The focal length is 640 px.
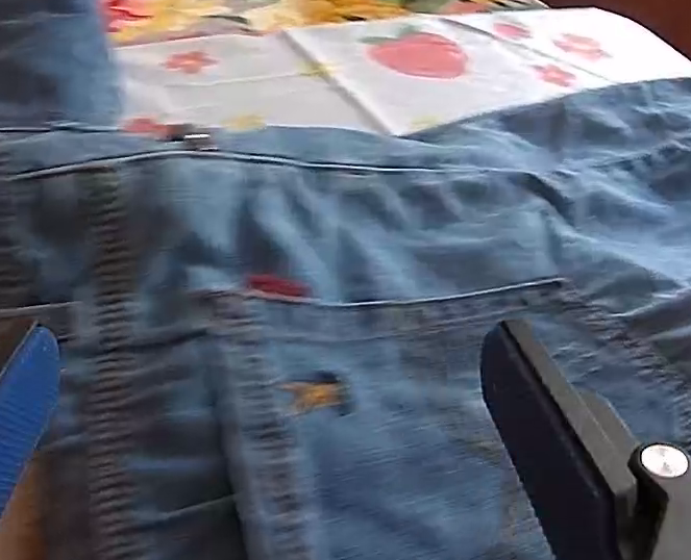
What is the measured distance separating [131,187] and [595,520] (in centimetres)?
17.9

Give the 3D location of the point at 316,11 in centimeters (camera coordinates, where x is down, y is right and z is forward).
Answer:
(-50.1, -4.9, 113.3)

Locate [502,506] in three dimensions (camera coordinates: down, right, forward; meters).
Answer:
(0.073, 0.050, 0.191)

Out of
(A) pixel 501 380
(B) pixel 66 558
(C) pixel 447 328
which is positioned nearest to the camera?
(A) pixel 501 380

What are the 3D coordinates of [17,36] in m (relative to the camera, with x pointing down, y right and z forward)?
(-0.140, -0.195, 0.326)

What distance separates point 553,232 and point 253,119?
0.199 meters

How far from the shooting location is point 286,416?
0.621 ft

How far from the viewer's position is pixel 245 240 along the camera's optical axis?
22.7 cm

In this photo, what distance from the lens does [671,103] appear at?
0.408 metres

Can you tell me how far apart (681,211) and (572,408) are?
11.71 inches

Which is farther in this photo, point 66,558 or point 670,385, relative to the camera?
point 670,385

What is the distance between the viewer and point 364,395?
0.673 ft

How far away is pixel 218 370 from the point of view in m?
0.192

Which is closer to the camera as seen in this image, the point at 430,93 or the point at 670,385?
the point at 670,385

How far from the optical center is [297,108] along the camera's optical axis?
0.393 meters

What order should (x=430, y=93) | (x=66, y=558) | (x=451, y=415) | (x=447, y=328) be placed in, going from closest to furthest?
(x=66, y=558)
(x=451, y=415)
(x=447, y=328)
(x=430, y=93)

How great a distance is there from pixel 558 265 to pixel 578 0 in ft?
5.823

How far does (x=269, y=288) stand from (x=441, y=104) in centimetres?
24.4

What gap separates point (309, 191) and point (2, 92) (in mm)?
183

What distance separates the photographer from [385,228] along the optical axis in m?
0.265

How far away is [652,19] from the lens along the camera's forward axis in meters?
1.465

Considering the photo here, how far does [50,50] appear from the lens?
0.321 metres

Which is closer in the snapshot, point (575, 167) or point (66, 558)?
point (66, 558)
